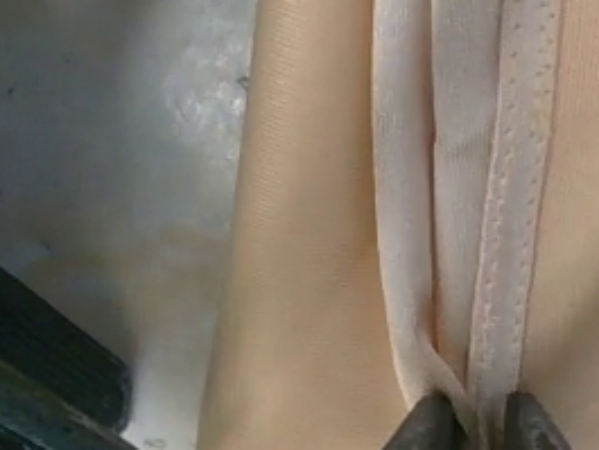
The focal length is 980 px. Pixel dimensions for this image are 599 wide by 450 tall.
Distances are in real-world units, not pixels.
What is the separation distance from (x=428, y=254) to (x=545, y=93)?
0.028 m

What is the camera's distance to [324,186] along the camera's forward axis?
0.457 ft

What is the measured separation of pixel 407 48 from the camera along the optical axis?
5.17 inches

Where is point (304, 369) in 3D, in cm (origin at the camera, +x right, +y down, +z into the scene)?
(0.1, 2.2, 14.9)

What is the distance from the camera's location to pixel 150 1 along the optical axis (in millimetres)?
139

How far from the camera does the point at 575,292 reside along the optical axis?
0.136 metres

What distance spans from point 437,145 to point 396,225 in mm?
12

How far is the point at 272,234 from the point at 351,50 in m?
0.028

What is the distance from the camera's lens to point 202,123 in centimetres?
14.4

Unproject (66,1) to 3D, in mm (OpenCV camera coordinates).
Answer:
(-30, -30, 141)

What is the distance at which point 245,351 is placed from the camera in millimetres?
150

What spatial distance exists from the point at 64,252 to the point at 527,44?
74 mm

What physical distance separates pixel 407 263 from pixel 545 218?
0.81 inches

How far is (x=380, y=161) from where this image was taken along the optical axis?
0.136 m

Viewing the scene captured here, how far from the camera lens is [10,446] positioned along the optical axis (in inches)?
4.63

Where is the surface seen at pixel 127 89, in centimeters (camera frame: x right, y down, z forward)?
(-2.3, -1.9, 14.4)

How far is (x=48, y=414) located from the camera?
0.118m

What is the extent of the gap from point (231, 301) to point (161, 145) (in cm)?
2.4
